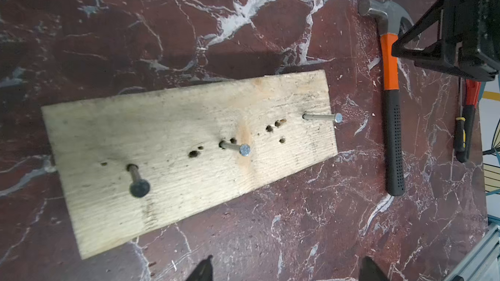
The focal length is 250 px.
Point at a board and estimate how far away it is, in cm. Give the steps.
Location: (181, 156)
Edge pixels: (61, 183), (330, 111)
Apparent size = sqrt((330 - 61)^2 + (183 - 111)^2) = 278 px
Real size: about 19.7 cm
Depth = focal length * real size / apparent size = 250 * 19.7 / 278 = 17.7 cm
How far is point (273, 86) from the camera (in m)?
0.204
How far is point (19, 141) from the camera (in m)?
0.149
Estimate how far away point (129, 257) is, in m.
0.179
